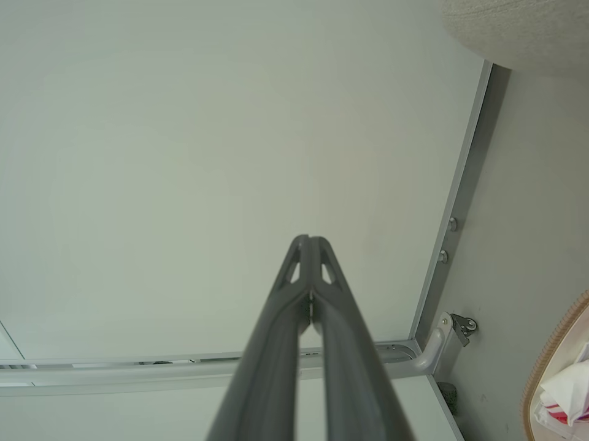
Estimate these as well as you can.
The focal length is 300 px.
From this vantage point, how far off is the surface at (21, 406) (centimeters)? 74.0 centimeters
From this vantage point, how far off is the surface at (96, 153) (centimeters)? 59.0 centimeters
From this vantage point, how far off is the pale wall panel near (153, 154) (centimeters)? 60.6 centimeters
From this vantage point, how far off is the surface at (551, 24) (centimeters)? 18.7 centimeters
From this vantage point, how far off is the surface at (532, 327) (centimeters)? 56.5 centimeters
